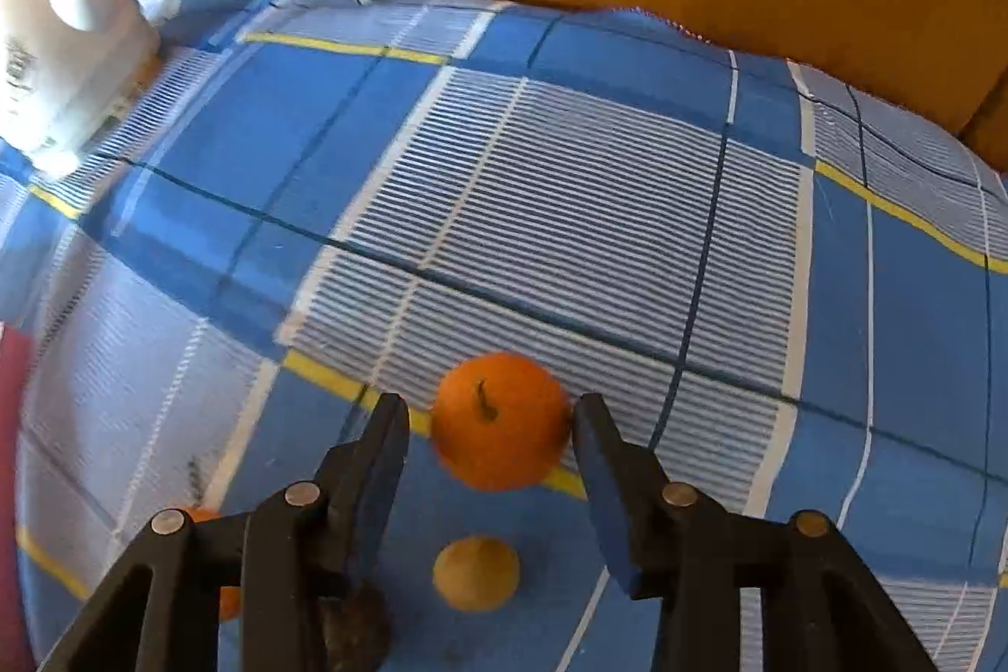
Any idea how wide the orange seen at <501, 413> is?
approximately 0.035m
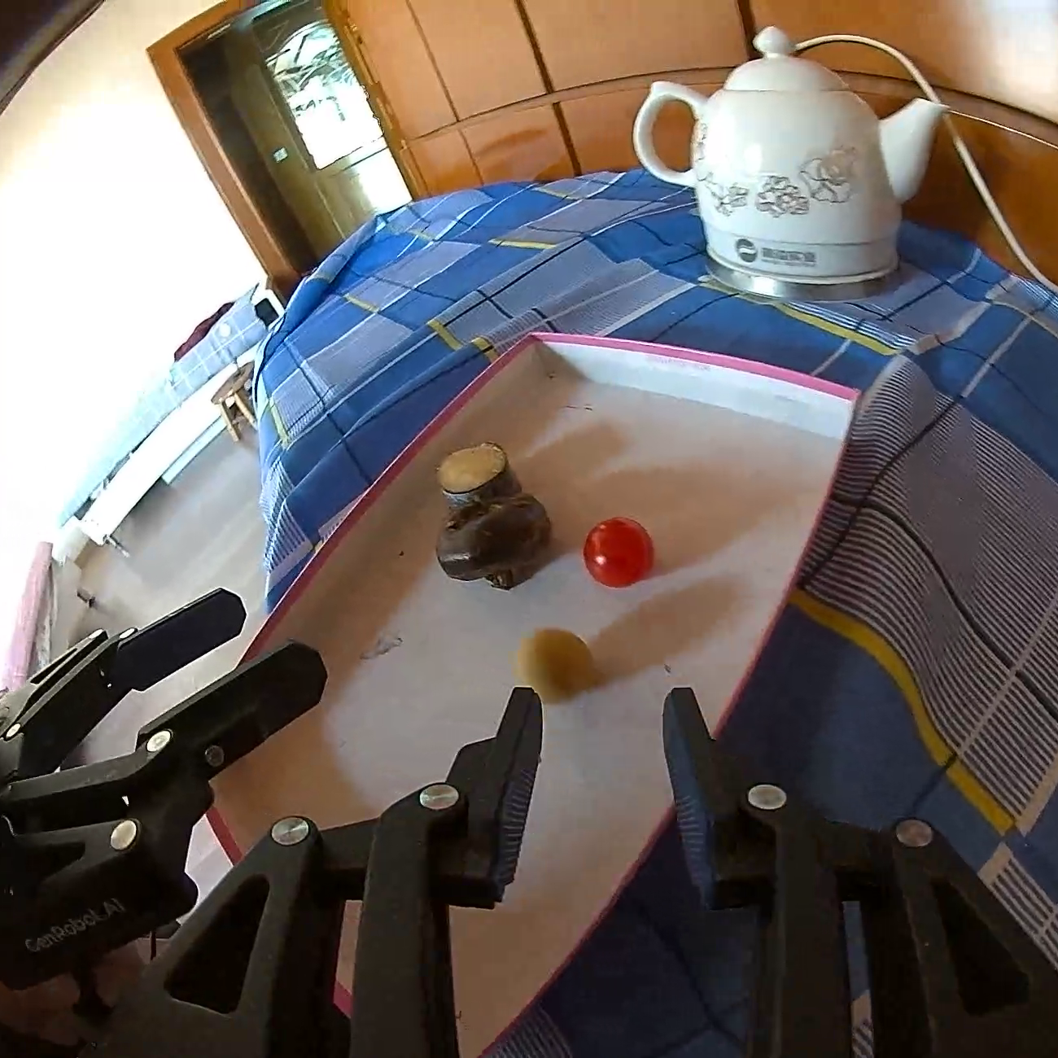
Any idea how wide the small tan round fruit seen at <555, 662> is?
approximately 0.027m
